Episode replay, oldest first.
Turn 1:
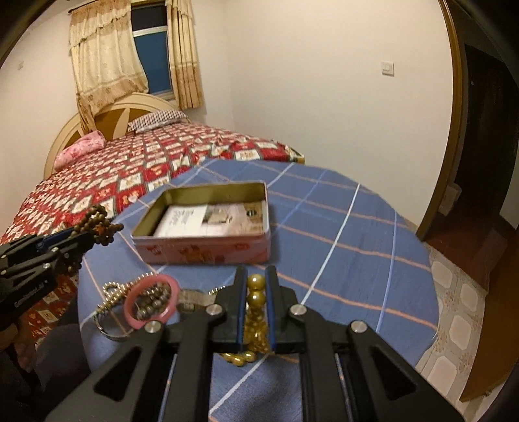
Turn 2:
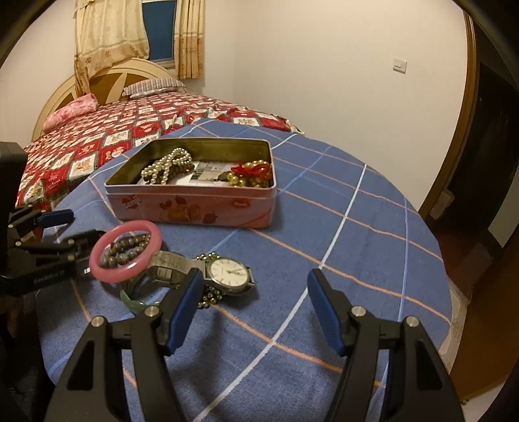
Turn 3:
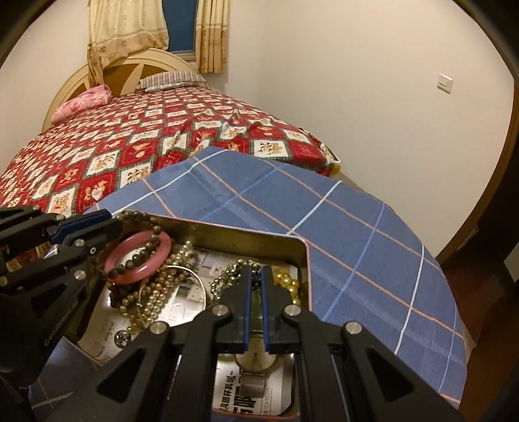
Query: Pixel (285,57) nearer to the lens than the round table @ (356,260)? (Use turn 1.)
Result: nope
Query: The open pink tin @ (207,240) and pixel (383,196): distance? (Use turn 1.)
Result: 1393 millimeters
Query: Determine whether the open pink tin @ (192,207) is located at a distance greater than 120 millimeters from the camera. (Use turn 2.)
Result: yep
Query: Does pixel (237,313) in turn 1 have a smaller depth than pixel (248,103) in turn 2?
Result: yep
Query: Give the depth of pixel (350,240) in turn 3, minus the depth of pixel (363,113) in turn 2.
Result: -810 millimeters
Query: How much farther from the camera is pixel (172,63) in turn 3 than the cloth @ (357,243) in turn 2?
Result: 1215 millimeters
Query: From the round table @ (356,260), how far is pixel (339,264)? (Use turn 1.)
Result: 27 millimeters
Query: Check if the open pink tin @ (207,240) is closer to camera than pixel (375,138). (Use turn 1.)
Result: yep
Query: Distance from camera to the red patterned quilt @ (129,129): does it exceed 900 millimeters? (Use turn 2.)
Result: nope
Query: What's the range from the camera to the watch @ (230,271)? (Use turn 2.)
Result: 145 millimeters
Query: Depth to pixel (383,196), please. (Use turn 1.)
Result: 1197 millimeters
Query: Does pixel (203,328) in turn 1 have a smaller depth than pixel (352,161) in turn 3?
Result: yep
